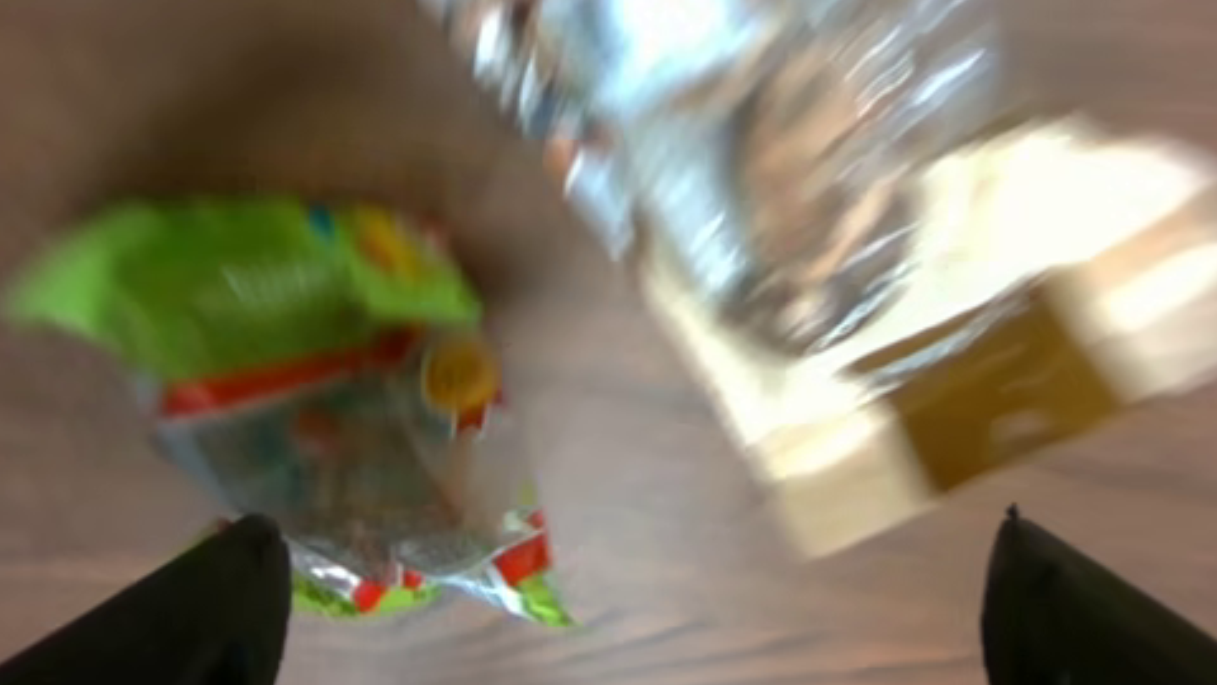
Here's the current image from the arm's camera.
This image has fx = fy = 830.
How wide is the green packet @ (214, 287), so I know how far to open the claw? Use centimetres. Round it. Roughly 4 cm
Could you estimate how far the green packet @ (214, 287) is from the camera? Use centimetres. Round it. Roughly 20 cm
